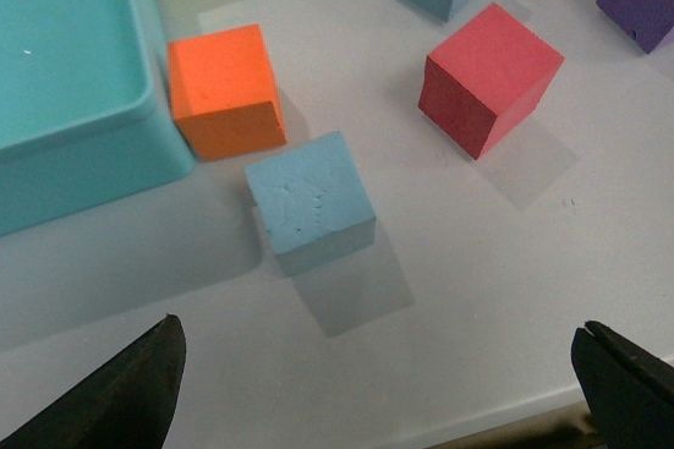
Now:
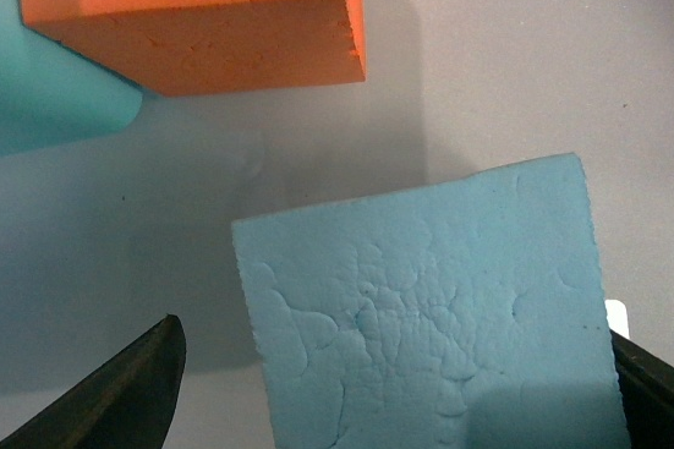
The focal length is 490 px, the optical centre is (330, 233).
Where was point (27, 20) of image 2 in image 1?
[172, 121]
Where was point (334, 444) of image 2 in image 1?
[285, 222]
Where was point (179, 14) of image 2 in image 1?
[220, 114]
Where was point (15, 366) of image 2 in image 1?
[134, 293]
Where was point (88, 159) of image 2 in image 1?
[168, 193]
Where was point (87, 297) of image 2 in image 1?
[170, 253]
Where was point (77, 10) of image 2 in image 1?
[188, 116]
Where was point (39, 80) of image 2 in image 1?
[170, 142]
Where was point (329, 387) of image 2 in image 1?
[281, 206]
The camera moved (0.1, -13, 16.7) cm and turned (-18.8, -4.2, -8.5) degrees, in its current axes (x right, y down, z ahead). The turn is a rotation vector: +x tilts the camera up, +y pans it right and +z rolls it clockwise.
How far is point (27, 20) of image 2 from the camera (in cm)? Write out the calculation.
In image 1: (172, 121)
Lens distortion: small
With the camera's turn undone = (172, 121) rotated by (18.8, 4.2, 8.5) degrees = (224, -88)
Parallax in x = 224 - 27 = 197 px
Pixels from centre = 224 - 330 = -106 px
Depth = (focal length * move right - pixels from centre * move ahead) / parallax = (490 * 0.1 - (-106) * 16.7) / 197 = (49 - (-1770.2)) / 197 = 1819.2 / 197 = 9.2 cm
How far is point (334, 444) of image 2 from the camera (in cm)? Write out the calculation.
In image 1: (285, 222)
Lens distortion: small
With the camera's turn undone = (285, 222) rotated by (18.8, 4.2, 8.5) degrees = (334, 50)
Parallax in y = 50 - 444 = -394 px
Pixels from centre = 50 - 233 = -183 px
Depth = (focal length * move down - pixels from centre * move ahead) / parallax = (490 * (-13) - (-183) * 16.7) / (-394) = (-6370 - (-3056.1)) / (-394) = -3313.9 / (-394) = 8.4 cm
